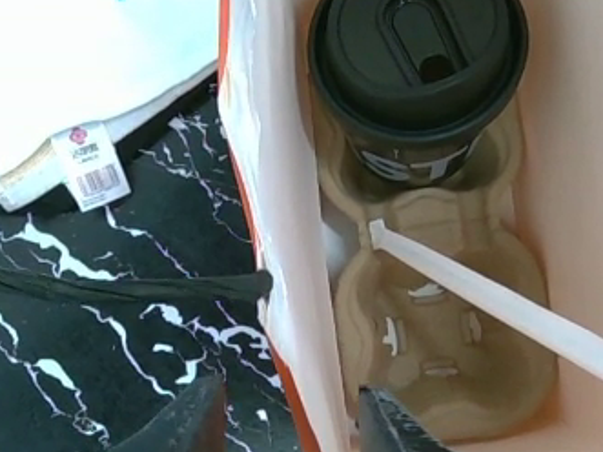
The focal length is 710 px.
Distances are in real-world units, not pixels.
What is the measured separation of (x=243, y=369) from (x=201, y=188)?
0.106m

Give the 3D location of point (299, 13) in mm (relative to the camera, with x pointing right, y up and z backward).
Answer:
(-1, 89, -314)

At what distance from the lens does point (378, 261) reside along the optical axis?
1.204 feet

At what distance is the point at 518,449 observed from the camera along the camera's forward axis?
316 mm

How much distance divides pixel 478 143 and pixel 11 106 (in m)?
0.249

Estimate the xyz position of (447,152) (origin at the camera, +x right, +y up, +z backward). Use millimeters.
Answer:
(62, 31, -307)

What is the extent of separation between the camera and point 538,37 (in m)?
0.325

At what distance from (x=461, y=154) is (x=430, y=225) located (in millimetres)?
47

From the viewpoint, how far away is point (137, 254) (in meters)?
0.411

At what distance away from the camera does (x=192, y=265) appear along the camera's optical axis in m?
0.408

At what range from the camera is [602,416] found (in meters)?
0.288

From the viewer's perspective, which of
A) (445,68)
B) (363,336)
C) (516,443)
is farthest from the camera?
(363,336)

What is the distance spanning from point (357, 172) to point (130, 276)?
145 millimetres

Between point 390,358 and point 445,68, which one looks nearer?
point 445,68

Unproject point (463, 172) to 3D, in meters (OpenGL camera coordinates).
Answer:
(0.082, 0.026, -0.365)

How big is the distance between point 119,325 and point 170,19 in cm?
17.4

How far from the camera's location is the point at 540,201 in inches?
13.58

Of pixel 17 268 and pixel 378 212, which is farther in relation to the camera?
pixel 17 268

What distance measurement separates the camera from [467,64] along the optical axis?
0.921 ft

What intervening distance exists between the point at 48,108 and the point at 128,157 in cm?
5.0

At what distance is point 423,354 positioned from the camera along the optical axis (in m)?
0.372

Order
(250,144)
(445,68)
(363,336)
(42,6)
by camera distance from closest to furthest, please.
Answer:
1. (250,144)
2. (445,68)
3. (363,336)
4. (42,6)

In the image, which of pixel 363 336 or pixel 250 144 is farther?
pixel 363 336
